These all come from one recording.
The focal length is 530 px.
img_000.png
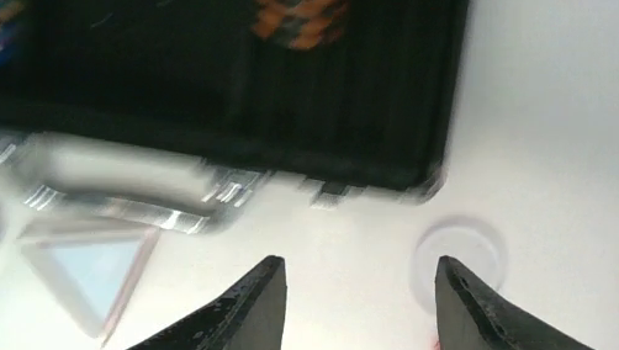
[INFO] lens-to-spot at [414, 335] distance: 28.1 cm
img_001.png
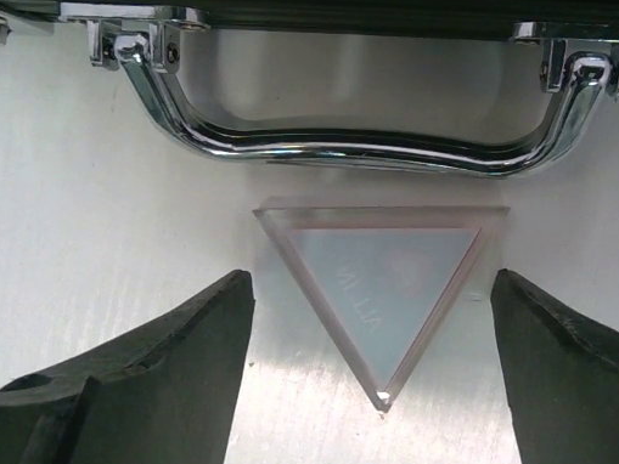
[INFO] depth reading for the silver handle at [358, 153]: 14.2 cm
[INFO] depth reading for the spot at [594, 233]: 13.8 cm
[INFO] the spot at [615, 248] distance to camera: 13.7 cm
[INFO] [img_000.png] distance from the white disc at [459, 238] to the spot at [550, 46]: 11.2 cm
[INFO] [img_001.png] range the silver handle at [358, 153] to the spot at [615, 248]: 7.7 cm
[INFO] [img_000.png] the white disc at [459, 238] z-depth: 27.7 cm
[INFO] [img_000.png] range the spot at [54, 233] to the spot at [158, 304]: 6.4 cm
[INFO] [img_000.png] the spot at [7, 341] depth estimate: 29.0 cm
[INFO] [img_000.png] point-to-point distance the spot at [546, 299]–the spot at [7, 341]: 28.8 cm
